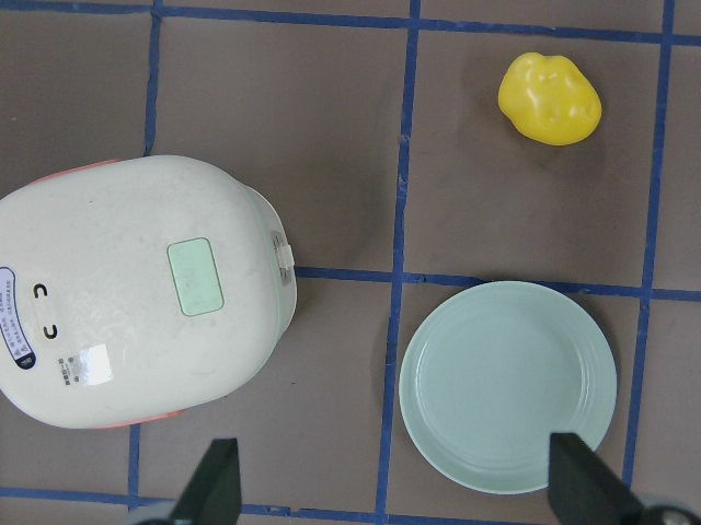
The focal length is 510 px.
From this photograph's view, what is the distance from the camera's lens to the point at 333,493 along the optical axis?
0.506 meters

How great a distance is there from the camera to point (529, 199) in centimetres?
48.8

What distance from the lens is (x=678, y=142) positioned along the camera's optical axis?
1.584 feet

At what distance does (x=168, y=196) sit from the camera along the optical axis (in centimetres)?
30.9

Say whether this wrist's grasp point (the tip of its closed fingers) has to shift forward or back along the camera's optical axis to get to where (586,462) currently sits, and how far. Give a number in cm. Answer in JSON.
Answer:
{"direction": "back", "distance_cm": 3.2}

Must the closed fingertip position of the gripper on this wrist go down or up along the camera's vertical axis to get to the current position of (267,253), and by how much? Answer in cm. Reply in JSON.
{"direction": "up", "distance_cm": 6.4}

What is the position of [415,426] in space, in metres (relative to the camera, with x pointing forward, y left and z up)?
(0.485, -0.060, -0.156)

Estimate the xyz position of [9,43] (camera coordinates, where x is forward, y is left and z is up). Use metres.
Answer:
(0.491, 0.334, 0.214)

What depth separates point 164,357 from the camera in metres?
0.313

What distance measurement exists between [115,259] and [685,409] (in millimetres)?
524

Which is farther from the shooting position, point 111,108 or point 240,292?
point 111,108

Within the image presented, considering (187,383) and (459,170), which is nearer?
(187,383)

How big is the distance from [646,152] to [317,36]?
1.092 feet

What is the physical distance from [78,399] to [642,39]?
22.01 inches

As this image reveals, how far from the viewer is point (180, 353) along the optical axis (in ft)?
1.028

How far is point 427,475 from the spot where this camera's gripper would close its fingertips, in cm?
38.0

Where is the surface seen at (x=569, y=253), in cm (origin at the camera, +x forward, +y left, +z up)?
(49.0, -20.8, 0.9)

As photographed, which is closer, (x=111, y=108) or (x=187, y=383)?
(x=187, y=383)

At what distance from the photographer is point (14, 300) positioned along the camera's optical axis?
0.309 meters

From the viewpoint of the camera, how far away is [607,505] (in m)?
0.113

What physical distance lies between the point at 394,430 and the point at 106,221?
331 mm

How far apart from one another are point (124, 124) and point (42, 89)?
0.088 m

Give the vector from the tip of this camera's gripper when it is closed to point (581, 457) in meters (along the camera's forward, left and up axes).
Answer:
(-0.030, -0.047, 0.007)

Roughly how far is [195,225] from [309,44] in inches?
10.30

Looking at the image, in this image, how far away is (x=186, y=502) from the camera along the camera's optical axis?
114 millimetres
